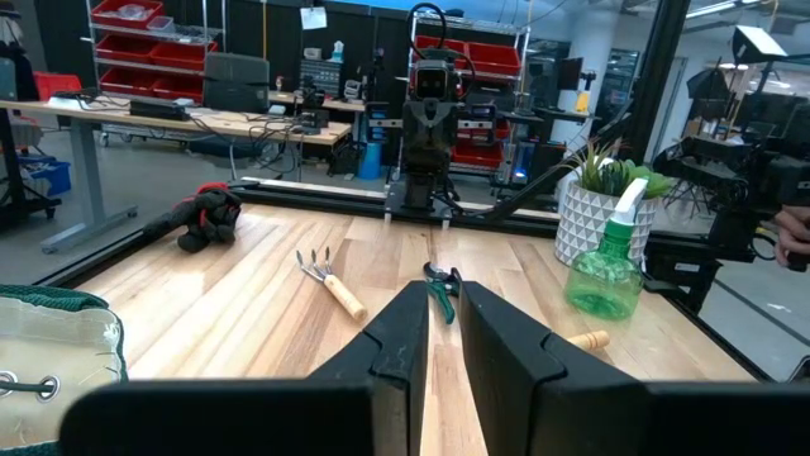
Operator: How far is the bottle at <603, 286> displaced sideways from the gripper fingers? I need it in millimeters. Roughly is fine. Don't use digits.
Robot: Two hundred twenty-two millimetres to the right.
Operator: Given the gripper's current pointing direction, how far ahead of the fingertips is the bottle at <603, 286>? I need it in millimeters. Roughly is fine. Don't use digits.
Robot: Three hundred forty-two millimetres.
